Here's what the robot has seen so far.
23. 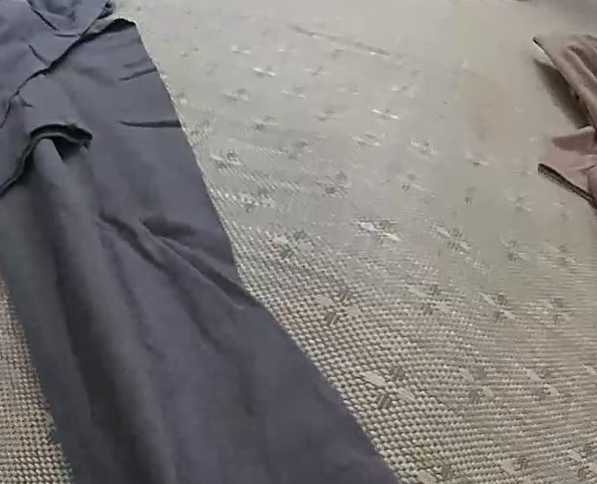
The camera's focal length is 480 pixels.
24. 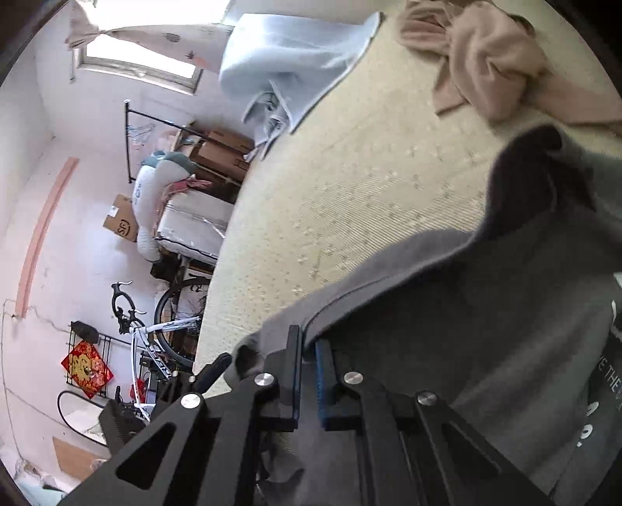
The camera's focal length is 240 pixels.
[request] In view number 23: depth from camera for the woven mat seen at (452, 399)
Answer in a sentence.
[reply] Relative to the camera, the woven mat seen at (452, 399) sits at a depth of 17.1cm.
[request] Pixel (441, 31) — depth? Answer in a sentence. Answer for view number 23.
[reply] Pixel (441, 31) sits 46.9cm from the camera.
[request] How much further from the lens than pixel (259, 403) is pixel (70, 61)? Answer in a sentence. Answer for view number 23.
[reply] Pixel (70, 61) sits deeper in the scene than pixel (259, 403), by 18.9cm.
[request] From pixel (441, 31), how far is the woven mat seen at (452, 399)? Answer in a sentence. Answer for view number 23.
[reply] The segment joining pixel (441, 31) and the woven mat seen at (452, 399) has a length of 42.8cm.
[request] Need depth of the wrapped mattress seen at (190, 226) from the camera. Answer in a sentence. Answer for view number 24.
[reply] The camera's distance to the wrapped mattress seen at (190, 226) comes out to 122.1cm.
